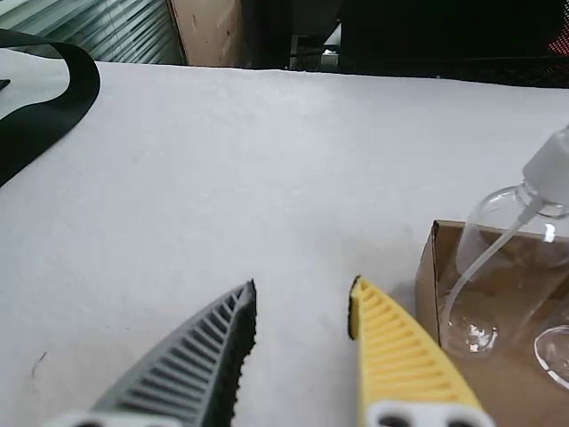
Q1. So how far away from us is pixel (193, 149) in this picture?
A) 53.7 centimetres
B) 37.8 centimetres
A1. B

Q2. Say whether pixel (161, 265) sits closer to the lens than pixel (465, 334) does.
A) Yes
B) No
A2. B

Q3. Does the gap between the lens and pixel (150, 294) exceed 50 centimetres?
A) Yes
B) No
A3. B

